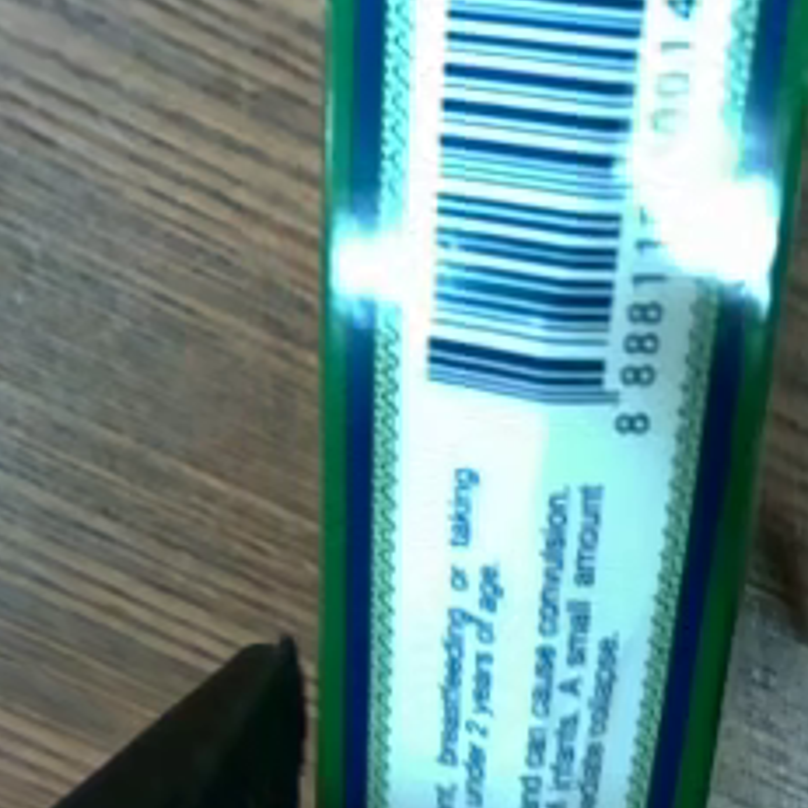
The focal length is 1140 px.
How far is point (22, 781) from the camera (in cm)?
11.1
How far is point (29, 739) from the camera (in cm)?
10.9
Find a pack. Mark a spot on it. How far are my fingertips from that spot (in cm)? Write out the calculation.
Where the fingertips would meet: pixel (563, 700), depth ~ 9.5 cm
Pack: pixel (522, 414), depth ~ 6.4 cm
Ahead = object depth - fingertip depth = 6.4 - 9.5 = -3.1 cm
Right of the fingertips ~ -0.2 cm
Down from the fingertips ~ -2.7 cm
Distance = sqrt(ahead**2 + right**2 + down**2) = sqrt((-3.1)**2 + (-0.2)**2 + (-2.7)**2) = 4.1 cm
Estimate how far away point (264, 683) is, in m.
0.084
